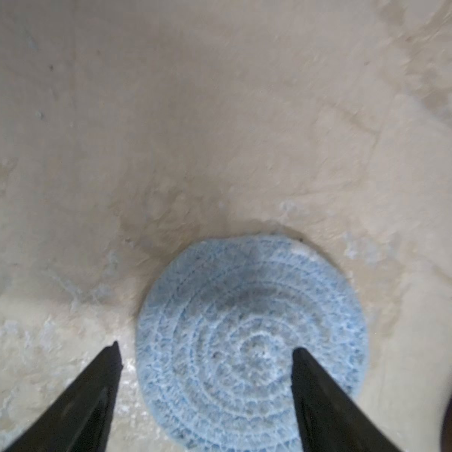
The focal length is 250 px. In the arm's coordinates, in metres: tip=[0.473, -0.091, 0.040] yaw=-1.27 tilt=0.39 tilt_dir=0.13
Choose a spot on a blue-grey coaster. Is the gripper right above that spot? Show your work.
Blue-grey coaster: at (250, 297)
Where the gripper would land: (199, 337)
Gap right in the image ≈ 0.022 m
Gap up in the image ≈ 0.017 m
Image right, in the arm's axes = (cos(yaw), sin(yaw)) = (cos(-1.27), sin(-1.27)) = (0.296, -0.955)
Image up, in the arm's axes = (-sin(yaw), cos(yaw)) = (0.955, 0.296)
Move = gap right × image right + gap up × image up = 0.022 × (0.296, -0.955) + 0.017 × (0.955, 0.296) = (0.023, -0.016) m
New position = tip + move = (0.473, -0.091) + (0.023, -0.016) = (0.496, -0.107) m
Distance to move = √(0.023² + (-0.016)²) = 0.028 m
Lined up (within 0.02 m)? 0.028 ≥ 0.02, so no
